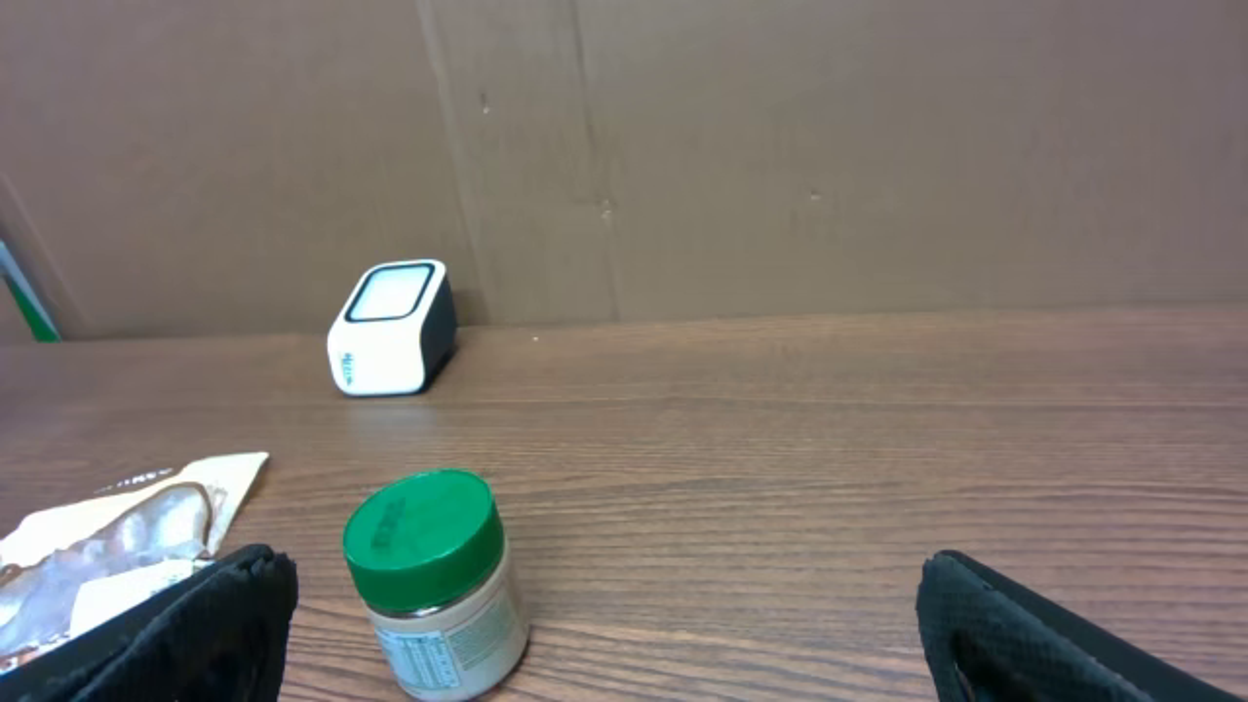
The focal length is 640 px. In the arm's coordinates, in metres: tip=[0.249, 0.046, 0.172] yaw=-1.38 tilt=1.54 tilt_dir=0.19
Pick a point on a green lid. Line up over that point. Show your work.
Green lid: at (422, 535)
Going straight down, the gripper lands: below the picture
Error right in the picture ≈ -0.097 m
Error up in the picture ≈ 0.132 m
Picture right, in the arm's axes = (cos(yaw), sin(yaw)) = (cos(-1.38), sin(-1.38)) = (0.190, -0.982)
Picture up, in the arm's axes = (-sin(yaw), cos(yaw)) = (0.982, 0.190)
Move = error right × picture right + error up × picture up = -0.097 × (0.190, -0.982) + 0.132 × (0.982, 0.190) = (0.111, 0.120) m
New position = tip + move = (0.249, 0.046) + (0.111, 0.120) = (0.360, 0.166) m
Length of the move = √(0.111² + 0.120²) = 0.163 m
Lined up to begin with (within 0.02 m)? 0.163 ≥ 0.02, so no
